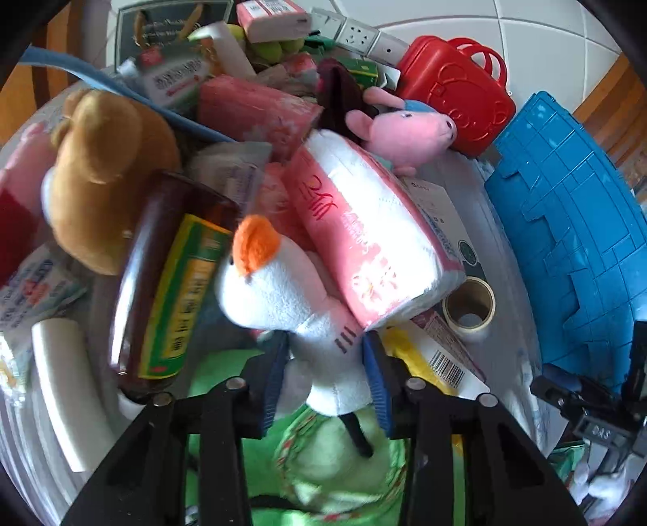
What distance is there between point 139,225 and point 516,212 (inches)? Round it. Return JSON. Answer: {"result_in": 23}
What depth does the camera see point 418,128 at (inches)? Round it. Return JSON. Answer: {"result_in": 8}
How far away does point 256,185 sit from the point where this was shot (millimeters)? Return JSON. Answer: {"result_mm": 137}
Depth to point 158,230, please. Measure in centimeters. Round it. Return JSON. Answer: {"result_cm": 8}
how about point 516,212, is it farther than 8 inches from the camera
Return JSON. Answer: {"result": true}
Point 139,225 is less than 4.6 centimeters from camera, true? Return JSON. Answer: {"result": false}
